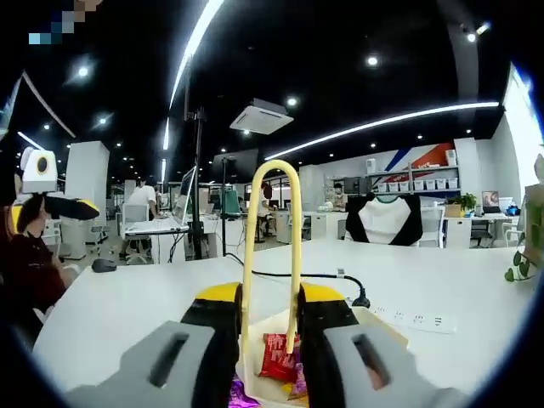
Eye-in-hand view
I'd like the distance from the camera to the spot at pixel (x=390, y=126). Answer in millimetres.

3318 millimetres

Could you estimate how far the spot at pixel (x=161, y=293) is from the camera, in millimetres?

317 millimetres

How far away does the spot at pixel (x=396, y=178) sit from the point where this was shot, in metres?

3.932 metres

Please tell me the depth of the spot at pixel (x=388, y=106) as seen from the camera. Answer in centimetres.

255.5 centimetres

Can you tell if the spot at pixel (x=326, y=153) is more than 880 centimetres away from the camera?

no

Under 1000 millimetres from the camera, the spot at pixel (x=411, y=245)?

yes

